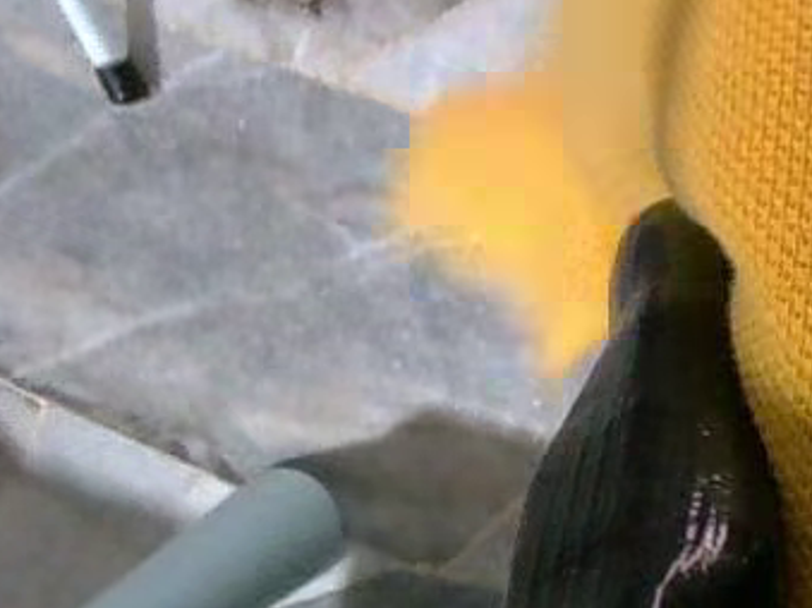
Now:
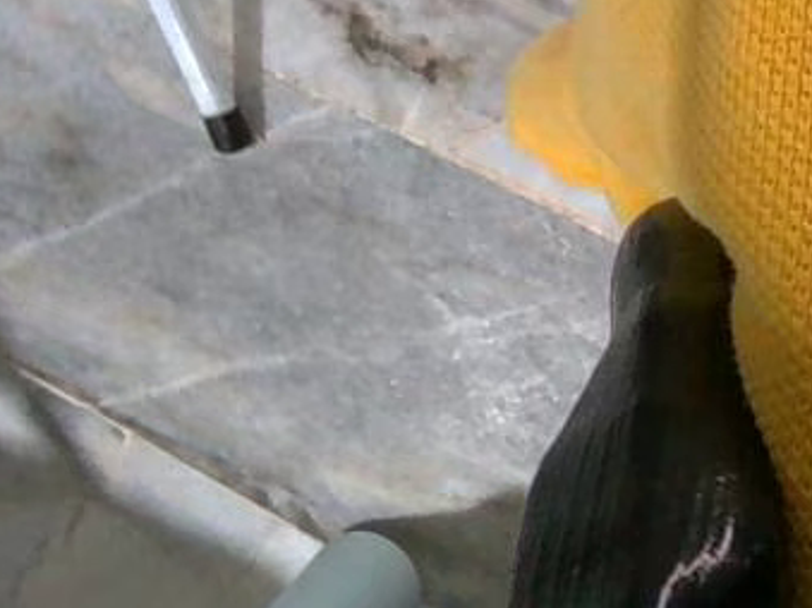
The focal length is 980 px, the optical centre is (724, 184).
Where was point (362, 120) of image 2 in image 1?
[254, 61]
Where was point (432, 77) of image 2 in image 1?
[318, 10]
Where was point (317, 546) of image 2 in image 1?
[235, 492]
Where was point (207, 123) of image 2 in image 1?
[100, 78]
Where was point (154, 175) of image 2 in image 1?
[55, 139]
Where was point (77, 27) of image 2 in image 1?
out of view
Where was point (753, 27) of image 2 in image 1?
moved
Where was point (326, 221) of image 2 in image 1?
[225, 162]
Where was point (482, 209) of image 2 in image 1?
[373, 130]
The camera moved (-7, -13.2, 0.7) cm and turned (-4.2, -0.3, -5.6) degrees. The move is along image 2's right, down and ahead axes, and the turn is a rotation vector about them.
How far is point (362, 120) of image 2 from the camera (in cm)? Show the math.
Same point in image 1: (254, 61)
Lens distortion: small
Without the rotation = (254, 61) rotated by (4.2, 0.3, 5.6) degrees = (272, -58)
Shift in y = -58 - 120 = -178 px
Pixels from centre = -58 - 184 = -242 px
Depth = (focal length * move down - pixels from centre * move ahead) / shift = (980 * (-13.2) - (-242) * 0.7) / (-178) = (-12936 - (-169.4)) / (-178) = -12766.6 / (-178) = 71.7 cm
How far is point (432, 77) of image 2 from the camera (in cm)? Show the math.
Same point in image 1: (318, 10)
Lens distortion: small
Without the rotation = (318, 10) rotated by (4.2, 0.3, 5.6) degrees = (340, -104)
Shift in y = -104 - 77 = -181 px
Pixels from centre = -104 - 184 = -288 px
Depth = (focal length * move down - pixels from centre * move ahead) / shift = (980 * (-13.2) - (-288) * 0.7) / (-181) = (-12936 - (-201.6)) / (-181) = -12734.4 / (-181) = 70.4 cm
